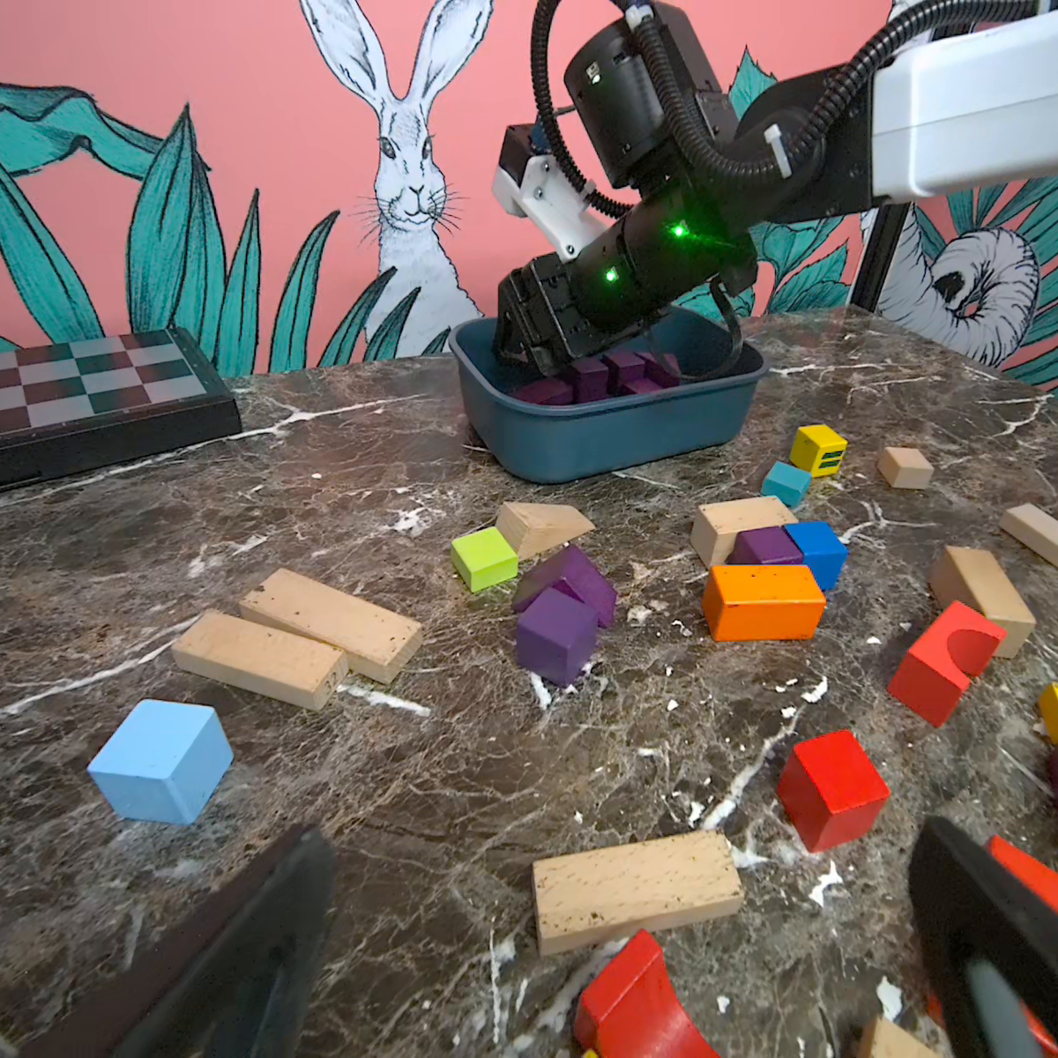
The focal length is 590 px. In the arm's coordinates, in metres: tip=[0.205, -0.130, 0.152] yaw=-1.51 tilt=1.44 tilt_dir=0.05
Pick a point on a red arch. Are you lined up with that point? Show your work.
Red arch: at (637, 1000)
Spot straight below the gripper: below the image
Offset right in the image ≈ 0.019 m
Offset up in the image ≈ 0.020 m
Image right, in the arm's axes = (cos(yaw), sin(yaw)) = (cos(-1.51), sin(-1.51)) = (0.061, -0.998)
Image up, in the arm's axes = (-sin(yaw), cos(yaw)) = (0.998, 0.061)
Move = offset right × image right + offset up × image up = 0.019 × (0.061, -0.998) + 0.020 × (0.998, 0.061) = (0.021, -0.018) m
Goal = tip + move = (0.205, -0.130) + (0.021, -0.018) = (0.226, -0.148) m
Length of the move = √(0.021² + (-0.018)²) = 0.028 m
Lined up (within 0.02 m)? 0.028 ≥ 0.02, so no
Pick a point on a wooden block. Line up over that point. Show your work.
Wooden block: at (632, 888)
Spot straight below the gripper: below the image
Offset right in the image ≈ 0.019 m
Offset up in the image ≈ 0.054 m
Image right, in the arm's axes = (cos(yaw), sin(yaw)) = (cos(-1.51), sin(-1.51)) = (0.061, -0.998)
Image up, in the arm's axes = (-sin(yaw), cos(yaw)) = (0.998, 0.061)
Move = offset right × image right + offset up × image up = 0.019 × (0.061, -0.998) + 0.054 × (0.998, 0.061) = (0.055, -0.016) m
Goal = tip + move = (0.205, -0.130) + (0.055, -0.016) = (0.260, -0.146) m
Length of the move = √(0.055² + (-0.016)²) = 0.057 m
Lined up before moving (within 0.02 m)? 0.057 ≥ 0.02, so no
